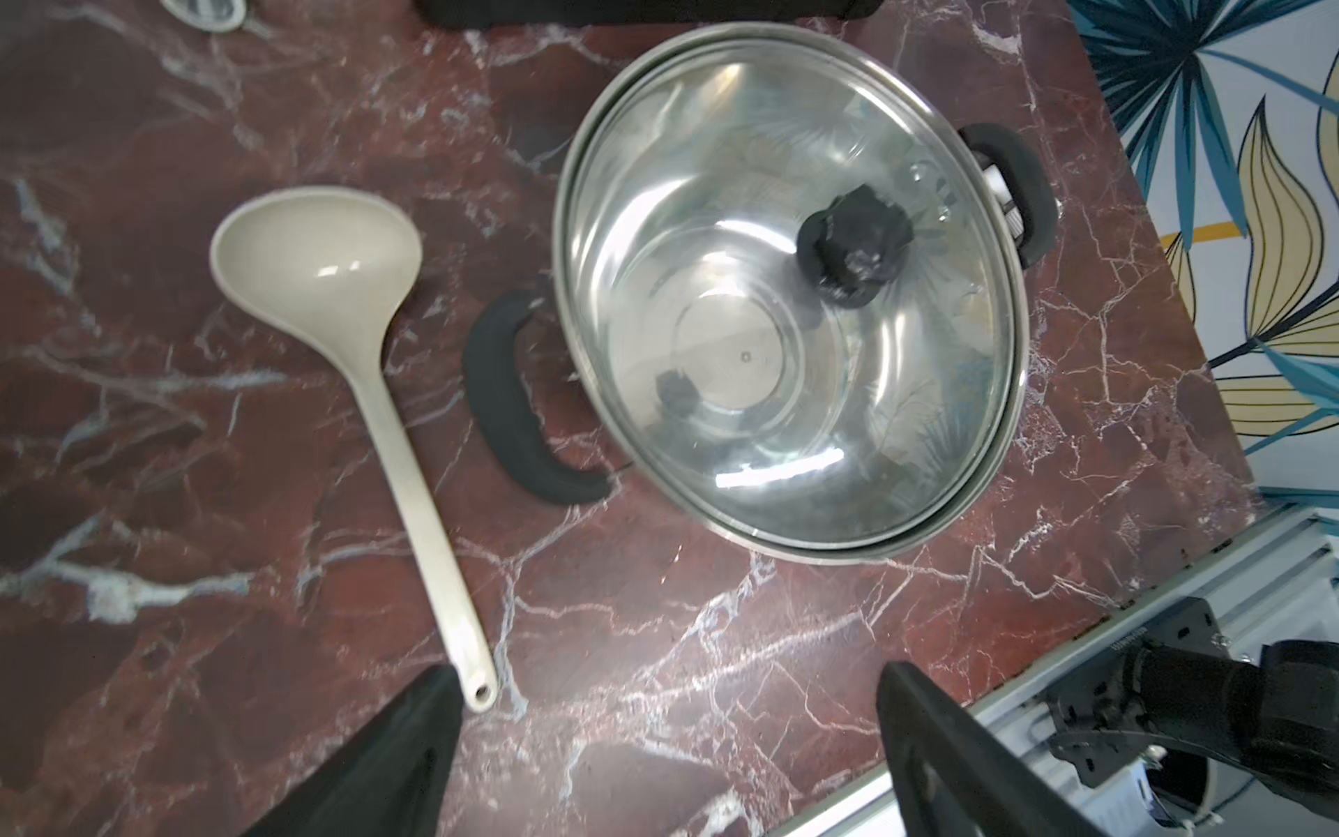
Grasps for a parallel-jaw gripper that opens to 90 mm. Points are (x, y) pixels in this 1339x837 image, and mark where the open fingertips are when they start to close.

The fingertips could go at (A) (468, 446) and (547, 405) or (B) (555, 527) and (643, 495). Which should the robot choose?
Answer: A

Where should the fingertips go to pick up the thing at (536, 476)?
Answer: [[458, 446], [557, 406]]

